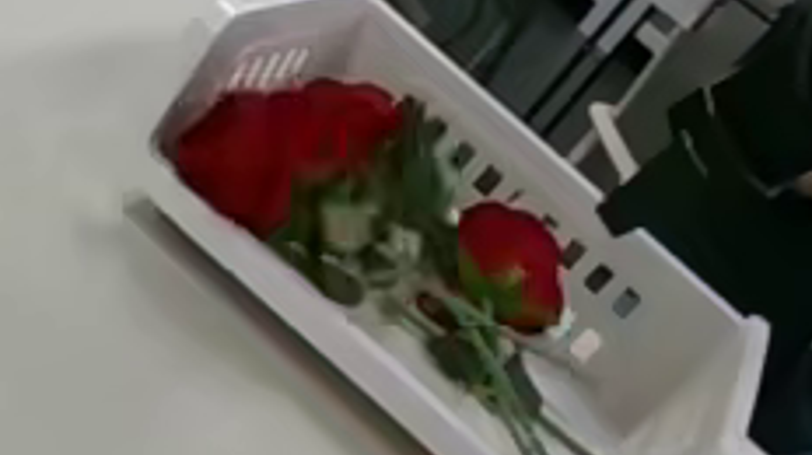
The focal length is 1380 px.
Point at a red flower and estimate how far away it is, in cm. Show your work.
Pixel: (502, 246)
Edges: (476, 203), (557, 318)
Apparent size = sqrt((557 - 476)**2 + (318 - 203)**2) = 141 px
Actual size ~ 9.2 cm
Depth = focal length * actual size / apparent size = 1380 * 9.2 / 141 = 90.0 cm
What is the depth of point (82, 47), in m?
0.88
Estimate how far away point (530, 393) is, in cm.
86.7
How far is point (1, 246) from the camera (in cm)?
67.2
